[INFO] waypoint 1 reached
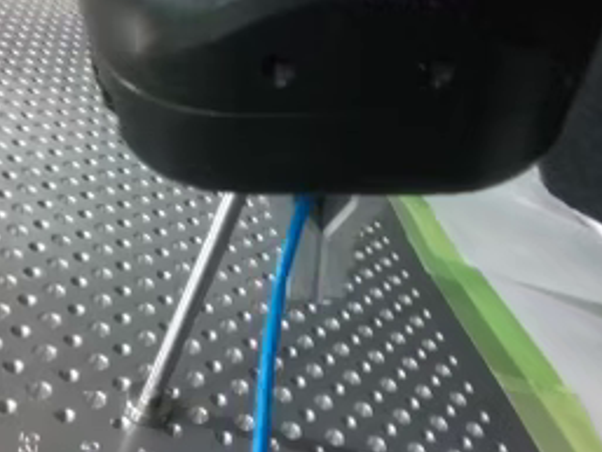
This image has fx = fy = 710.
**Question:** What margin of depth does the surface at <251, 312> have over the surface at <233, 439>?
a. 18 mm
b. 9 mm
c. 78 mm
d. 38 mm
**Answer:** c. 78 mm

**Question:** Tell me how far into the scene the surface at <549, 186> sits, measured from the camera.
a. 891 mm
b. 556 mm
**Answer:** a. 891 mm

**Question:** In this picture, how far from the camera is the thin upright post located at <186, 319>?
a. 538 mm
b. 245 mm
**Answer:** b. 245 mm

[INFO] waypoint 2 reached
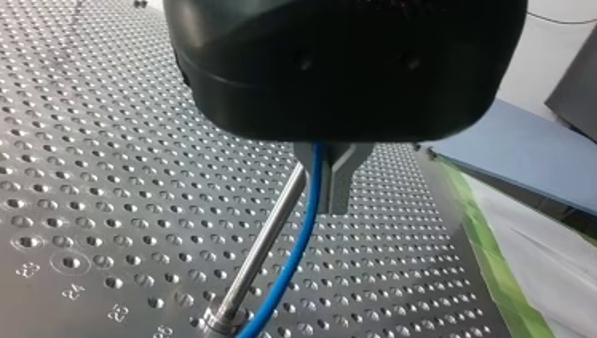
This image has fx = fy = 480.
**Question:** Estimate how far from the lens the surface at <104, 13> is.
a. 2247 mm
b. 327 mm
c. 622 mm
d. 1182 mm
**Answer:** c. 622 mm

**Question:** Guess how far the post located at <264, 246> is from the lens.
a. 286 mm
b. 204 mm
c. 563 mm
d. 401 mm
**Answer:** b. 204 mm

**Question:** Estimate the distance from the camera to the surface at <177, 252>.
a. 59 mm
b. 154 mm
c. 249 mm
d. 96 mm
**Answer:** c. 249 mm

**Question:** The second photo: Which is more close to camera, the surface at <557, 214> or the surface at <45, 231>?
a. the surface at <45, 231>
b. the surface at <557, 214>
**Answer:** a. the surface at <45, 231>

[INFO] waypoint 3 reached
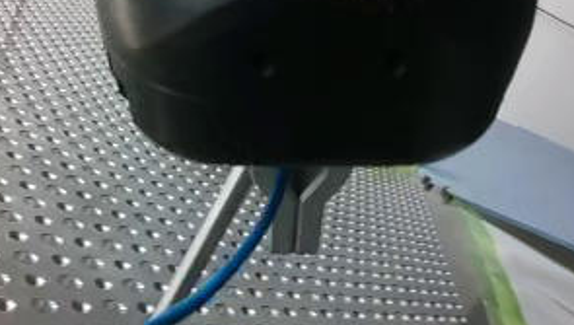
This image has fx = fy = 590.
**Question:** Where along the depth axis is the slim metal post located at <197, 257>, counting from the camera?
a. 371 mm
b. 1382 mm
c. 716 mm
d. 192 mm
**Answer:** d. 192 mm

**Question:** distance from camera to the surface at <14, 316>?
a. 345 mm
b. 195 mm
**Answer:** b. 195 mm

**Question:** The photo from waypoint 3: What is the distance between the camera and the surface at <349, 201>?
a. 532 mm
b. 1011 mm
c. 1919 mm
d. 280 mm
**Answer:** a. 532 mm

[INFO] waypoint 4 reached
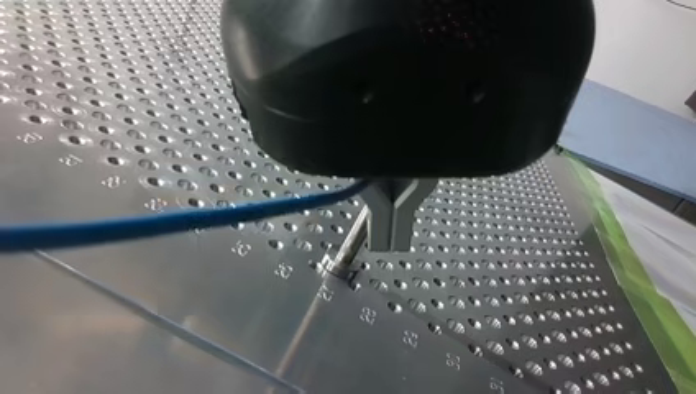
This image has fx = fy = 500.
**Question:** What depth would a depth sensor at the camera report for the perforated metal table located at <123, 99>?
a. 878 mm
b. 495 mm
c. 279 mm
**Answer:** c. 279 mm

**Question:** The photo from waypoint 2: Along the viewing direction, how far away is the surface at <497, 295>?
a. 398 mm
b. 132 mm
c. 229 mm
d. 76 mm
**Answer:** a. 398 mm

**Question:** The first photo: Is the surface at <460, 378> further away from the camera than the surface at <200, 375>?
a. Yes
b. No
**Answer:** a. Yes

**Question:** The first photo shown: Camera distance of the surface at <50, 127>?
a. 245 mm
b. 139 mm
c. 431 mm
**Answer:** c. 431 mm

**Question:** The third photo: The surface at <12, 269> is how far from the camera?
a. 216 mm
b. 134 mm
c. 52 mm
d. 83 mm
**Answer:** a. 216 mm

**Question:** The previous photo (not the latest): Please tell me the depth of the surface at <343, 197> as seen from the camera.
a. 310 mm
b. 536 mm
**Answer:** b. 536 mm

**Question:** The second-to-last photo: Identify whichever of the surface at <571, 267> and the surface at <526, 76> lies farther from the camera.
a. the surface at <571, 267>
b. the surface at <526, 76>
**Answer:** b. the surface at <526, 76>

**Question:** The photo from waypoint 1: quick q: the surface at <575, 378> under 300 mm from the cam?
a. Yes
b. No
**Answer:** b. No

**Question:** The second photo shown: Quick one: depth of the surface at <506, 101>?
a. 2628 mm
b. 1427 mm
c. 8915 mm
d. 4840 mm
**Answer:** b. 1427 mm

